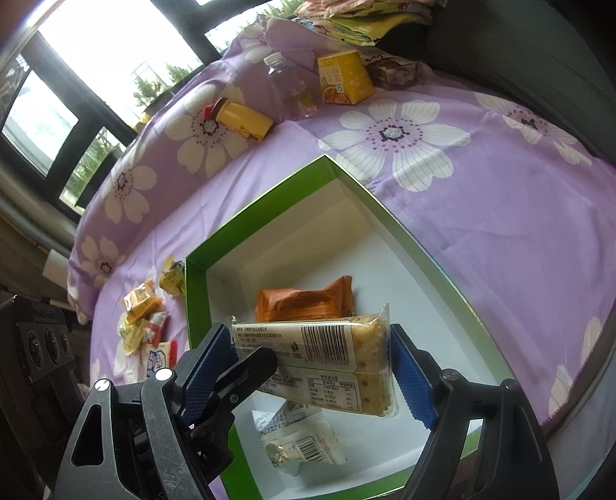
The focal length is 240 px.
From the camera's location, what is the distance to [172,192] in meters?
0.533

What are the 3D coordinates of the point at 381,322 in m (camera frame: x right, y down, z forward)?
(0.033, 0.026, 0.099)

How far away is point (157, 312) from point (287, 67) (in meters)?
0.546

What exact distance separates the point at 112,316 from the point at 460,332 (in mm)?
700

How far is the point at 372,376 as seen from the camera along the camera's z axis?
0.312 feet

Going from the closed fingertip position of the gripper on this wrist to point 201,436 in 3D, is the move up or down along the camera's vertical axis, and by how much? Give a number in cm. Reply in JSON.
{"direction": "down", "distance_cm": 3.0}

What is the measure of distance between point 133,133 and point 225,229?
1.189 m

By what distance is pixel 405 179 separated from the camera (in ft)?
0.861

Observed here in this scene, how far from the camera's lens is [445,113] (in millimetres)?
287

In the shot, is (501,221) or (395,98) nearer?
(501,221)

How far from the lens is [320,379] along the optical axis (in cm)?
11.1

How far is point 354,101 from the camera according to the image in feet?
1.294

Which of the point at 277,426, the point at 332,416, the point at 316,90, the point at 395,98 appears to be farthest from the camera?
the point at 316,90

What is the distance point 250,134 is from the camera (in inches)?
18.19

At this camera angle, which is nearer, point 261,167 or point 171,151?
point 261,167

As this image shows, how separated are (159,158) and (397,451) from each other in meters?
0.707

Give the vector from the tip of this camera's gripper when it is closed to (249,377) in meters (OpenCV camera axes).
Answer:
(-0.030, 0.022, -0.020)

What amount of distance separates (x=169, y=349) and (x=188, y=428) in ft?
0.962

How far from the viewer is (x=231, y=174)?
1.462ft

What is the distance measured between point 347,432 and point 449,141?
0.380m

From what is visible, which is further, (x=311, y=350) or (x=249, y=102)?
(x=249, y=102)

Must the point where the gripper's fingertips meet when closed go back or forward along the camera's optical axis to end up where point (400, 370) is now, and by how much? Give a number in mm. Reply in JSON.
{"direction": "back", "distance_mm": 39}

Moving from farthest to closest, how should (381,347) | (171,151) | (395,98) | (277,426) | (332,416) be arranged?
(171,151)
(395,98)
(332,416)
(277,426)
(381,347)

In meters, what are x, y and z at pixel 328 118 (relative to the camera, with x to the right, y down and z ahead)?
(0.043, -0.286, 0.406)

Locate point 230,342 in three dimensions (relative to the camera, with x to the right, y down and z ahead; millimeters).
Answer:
(-39, 40, 111)

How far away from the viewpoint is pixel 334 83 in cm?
37.9

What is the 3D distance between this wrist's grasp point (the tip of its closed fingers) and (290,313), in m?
0.074
